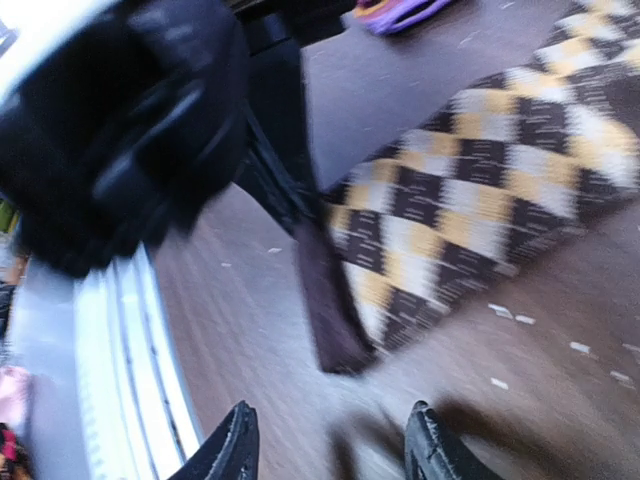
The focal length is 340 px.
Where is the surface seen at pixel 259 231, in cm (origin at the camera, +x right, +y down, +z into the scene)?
(-3.4, -0.3, 17.5)

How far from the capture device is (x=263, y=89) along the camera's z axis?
0.313ft

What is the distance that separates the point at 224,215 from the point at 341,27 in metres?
0.125

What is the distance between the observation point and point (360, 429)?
0.104 m

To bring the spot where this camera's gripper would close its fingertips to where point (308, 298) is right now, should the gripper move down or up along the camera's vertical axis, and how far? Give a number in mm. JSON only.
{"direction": "up", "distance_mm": 30}

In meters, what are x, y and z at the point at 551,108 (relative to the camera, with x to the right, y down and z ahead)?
(0.090, -0.051, 0.107)

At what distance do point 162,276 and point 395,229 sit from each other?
161 millimetres

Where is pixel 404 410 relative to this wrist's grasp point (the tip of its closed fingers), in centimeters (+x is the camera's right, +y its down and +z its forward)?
(2.5, 0.3, 0.8)

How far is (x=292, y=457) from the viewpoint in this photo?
111 millimetres

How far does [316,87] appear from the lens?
0.688 feet

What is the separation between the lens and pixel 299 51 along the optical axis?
0.092 m

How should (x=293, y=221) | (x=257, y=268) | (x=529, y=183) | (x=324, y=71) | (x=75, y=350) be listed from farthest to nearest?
1. (x=75, y=350)
2. (x=324, y=71)
3. (x=257, y=268)
4. (x=293, y=221)
5. (x=529, y=183)

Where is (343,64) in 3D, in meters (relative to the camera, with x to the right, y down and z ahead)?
(0.012, -0.115, 0.206)

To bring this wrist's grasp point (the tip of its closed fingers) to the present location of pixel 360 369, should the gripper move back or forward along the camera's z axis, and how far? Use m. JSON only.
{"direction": "forward", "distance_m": 0.023}

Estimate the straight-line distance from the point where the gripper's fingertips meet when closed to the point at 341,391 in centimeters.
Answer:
2.3

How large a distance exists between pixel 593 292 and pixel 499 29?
0.496 ft

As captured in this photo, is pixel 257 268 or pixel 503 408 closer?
pixel 503 408

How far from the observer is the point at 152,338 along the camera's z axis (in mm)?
187

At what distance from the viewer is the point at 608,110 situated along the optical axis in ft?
0.304

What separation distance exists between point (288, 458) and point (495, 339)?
88mm

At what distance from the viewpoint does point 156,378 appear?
170mm

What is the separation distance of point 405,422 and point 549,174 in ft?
0.325

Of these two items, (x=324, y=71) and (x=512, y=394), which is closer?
(x=512, y=394)

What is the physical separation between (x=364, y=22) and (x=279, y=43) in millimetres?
166

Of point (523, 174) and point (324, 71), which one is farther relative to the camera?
point (324, 71)

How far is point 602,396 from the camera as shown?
6.8cm

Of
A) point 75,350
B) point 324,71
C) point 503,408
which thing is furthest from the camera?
point 75,350
